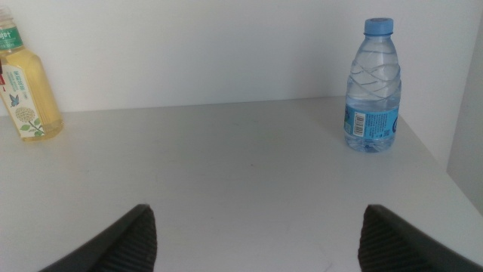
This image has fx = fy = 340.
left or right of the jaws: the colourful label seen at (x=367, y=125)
Easy: right.
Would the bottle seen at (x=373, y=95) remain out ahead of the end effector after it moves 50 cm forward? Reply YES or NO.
NO.
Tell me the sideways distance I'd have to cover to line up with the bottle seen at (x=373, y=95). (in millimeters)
Estimate: 150 mm right.
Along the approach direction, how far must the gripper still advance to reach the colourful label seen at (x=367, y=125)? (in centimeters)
Something like 30.0 cm.
